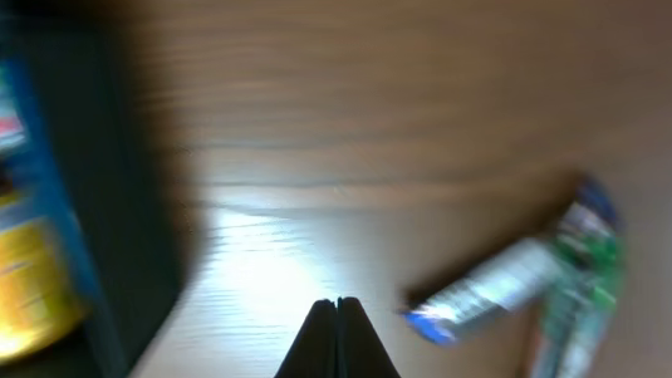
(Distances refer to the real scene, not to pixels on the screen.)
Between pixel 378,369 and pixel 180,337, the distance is twenty-eight centimetres.
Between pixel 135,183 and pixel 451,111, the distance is nineteen centimetres.
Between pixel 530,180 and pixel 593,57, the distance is seven centimetres.
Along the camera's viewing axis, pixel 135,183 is twenty-four centimetres out.
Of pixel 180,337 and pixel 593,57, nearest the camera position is pixel 593,57.
